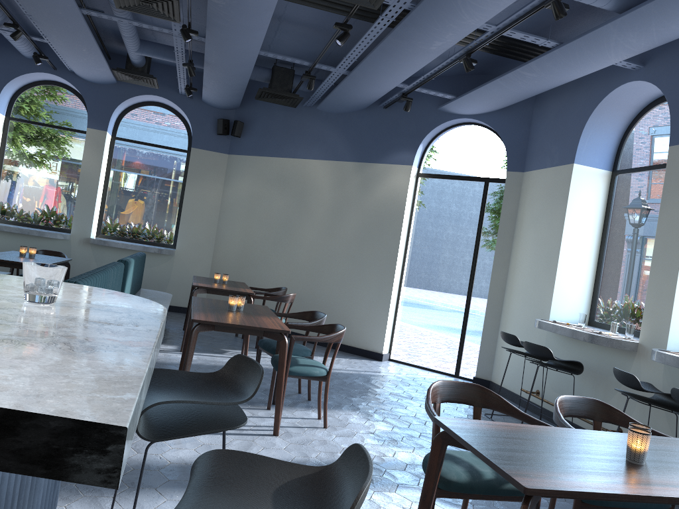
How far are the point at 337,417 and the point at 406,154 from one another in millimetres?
4237

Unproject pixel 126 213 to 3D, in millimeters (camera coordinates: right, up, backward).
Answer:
(-3545, 678, -9777)

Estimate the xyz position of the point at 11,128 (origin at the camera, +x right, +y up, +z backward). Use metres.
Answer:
(-5.20, 1.99, -9.32)

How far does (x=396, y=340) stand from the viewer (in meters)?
8.10

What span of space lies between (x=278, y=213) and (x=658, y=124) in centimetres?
526

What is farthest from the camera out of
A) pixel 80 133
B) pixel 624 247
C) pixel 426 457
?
pixel 80 133

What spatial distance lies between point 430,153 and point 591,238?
2566 mm

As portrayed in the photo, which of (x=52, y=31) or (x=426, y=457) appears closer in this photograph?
(x=426, y=457)

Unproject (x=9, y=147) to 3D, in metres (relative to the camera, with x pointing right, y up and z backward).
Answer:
(-5.23, 1.70, -9.32)

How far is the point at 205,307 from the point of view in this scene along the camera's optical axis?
4792 millimetres

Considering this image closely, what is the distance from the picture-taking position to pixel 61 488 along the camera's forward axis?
9.50ft

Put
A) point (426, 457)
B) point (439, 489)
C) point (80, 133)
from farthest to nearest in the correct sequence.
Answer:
point (80, 133), point (426, 457), point (439, 489)

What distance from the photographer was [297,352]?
510 cm

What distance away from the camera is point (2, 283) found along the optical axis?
1.84 metres

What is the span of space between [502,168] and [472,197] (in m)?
0.52

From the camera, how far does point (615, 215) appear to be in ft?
20.4

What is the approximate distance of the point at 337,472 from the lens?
1319 mm

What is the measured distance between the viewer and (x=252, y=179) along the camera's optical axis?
9.34 metres

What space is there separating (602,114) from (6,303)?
6.01m

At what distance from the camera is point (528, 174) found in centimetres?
707

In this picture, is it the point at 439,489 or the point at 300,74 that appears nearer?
the point at 439,489

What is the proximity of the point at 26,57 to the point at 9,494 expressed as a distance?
9.40 m

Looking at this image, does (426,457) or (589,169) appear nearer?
(426,457)
